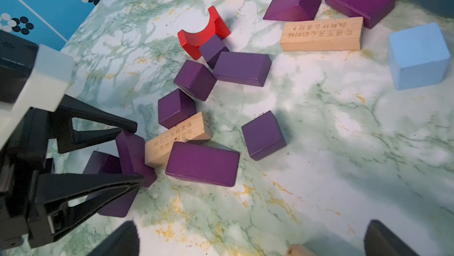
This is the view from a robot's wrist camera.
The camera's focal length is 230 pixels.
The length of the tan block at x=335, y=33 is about 7.3 centimeters.
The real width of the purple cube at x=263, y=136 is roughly 3.2 centimeters.
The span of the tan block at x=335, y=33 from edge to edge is 2.8 centimeters.
